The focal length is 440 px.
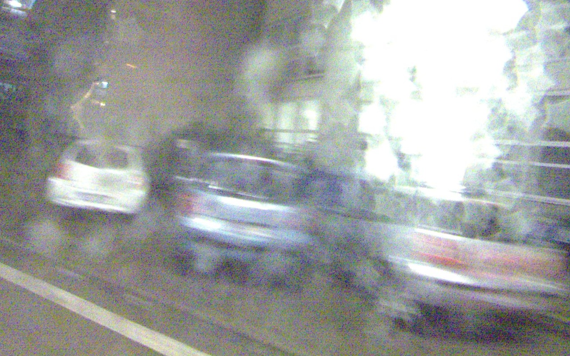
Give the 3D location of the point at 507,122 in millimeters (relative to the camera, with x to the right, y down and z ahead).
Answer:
(7544, -1812, 15126)

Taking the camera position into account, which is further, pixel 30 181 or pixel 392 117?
pixel 392 117

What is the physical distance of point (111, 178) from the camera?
810 centimetres

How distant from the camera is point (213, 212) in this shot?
514 centimetres

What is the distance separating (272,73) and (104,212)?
50.0 feet

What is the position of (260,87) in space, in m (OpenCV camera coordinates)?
(-1.28, -4.41, 22.05)

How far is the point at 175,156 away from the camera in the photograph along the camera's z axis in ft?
47.6

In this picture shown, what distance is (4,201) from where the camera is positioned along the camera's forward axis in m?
7.39

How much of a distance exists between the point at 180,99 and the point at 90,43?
707 centimetres

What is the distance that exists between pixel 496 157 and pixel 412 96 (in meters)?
3.91

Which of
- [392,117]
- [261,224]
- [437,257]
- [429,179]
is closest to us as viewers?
[437,257]

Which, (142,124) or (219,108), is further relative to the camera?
(219,108)

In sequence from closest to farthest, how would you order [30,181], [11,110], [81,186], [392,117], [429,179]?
[81,186] < [30,181] < [429,179] < [392,117] < [11,110]

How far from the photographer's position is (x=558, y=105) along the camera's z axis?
635 inches

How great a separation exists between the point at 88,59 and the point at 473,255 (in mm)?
24532

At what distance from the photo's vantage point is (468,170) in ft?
46.4

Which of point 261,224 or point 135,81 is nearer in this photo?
point 261,224

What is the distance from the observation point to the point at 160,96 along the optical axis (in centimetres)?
2106

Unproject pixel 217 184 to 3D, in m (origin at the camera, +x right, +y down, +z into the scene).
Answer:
(-0.80, 0.07, 5.18)

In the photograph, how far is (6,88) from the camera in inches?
2541

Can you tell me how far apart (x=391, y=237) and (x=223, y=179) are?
2.05 meters

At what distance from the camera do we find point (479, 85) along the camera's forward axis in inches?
552

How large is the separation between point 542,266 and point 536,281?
0.19 m
